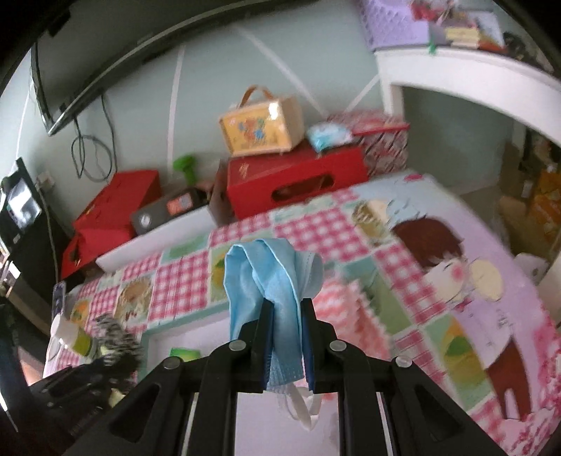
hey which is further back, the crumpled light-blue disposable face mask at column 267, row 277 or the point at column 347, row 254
point at column 347, row 254
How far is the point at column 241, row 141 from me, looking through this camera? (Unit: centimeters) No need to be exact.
54
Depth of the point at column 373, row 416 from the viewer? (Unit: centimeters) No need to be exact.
4
